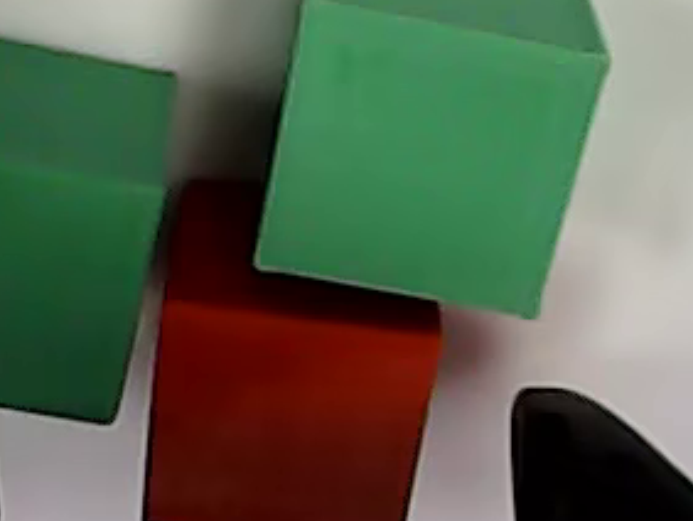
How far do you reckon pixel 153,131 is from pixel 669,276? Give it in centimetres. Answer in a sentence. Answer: Pixel 153,131 and pixel 669,276 sit about 4.6 cm from each other.
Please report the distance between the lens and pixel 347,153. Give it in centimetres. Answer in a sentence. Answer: The depth at pixel 347,153 is 8.6 cm.
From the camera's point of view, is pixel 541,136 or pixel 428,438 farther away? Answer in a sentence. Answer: Of pixel 428,438 and pixel 541,136, the one farther from the camera is pixel 428,438.
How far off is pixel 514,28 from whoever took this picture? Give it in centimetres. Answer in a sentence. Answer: From the lens, pixel 514,28 is about 8.5 cm away.
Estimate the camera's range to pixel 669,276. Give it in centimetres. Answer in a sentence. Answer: Judging by eye, pixel 669,276 is 11.2 cm from the camera.
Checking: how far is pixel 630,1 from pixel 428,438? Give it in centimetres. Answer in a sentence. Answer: The 3D distance between pixel 630,1 and pixel 428,438 comes to 4.2 cm.
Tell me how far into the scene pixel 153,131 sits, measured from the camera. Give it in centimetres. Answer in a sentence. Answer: The distance from the camera to pixel 153,131 is 9.4 cm.
